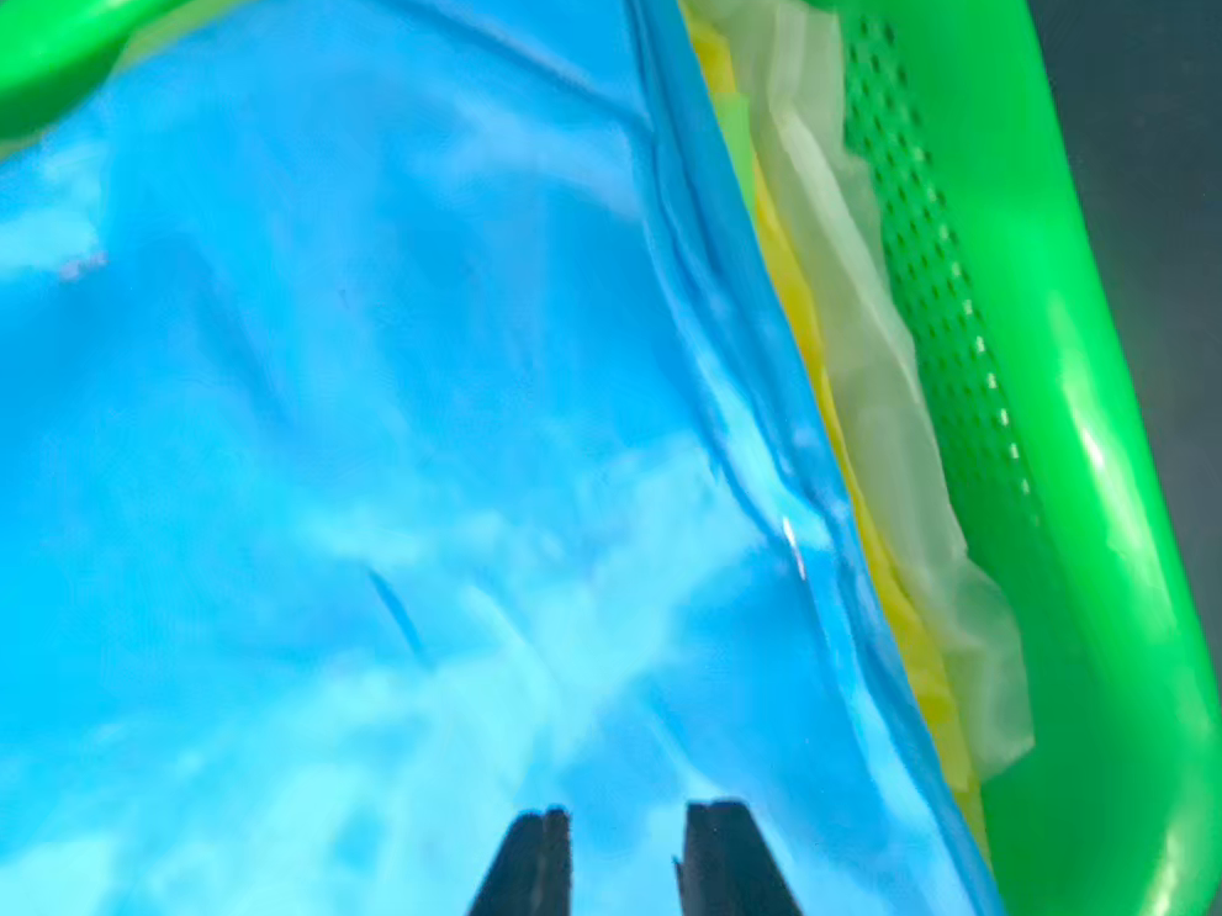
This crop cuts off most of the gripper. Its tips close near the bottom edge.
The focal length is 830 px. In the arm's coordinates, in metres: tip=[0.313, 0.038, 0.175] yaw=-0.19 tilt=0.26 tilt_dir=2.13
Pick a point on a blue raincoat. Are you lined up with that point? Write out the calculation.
Blue raincoat: at (260, 466)
Spot straight below the gripper: (689, 659)
Offset right in the picture ≈ -0.075 m
Offset up in the picture ≈ 0.028 m
Picture right, in the arm's axes = (cos(yaw), sin(yaw)) = (cos(-0.19), sin(-0.19)) = (0.982, -0.189)
Picture up, in the arm's axes = (-sin(yaw), cos(yaw)) = (0.189, 0.982)
Move = offset right * picture right + offset up * picture up = -0.075 * (0.982, -0.189) + 0.028 * (0.189, 0.982) = (-0.068, 0.042) m
Target = tip + move = (0.313, 0.038) + (-0.068, 0.042) = (0.245, 0.080) m
Length of the move = sqrt((-0.068)^2 + 0.042^2) = 0.080 m
Lined up (within 0.02 m)? 0.080 >= 0.02, so no
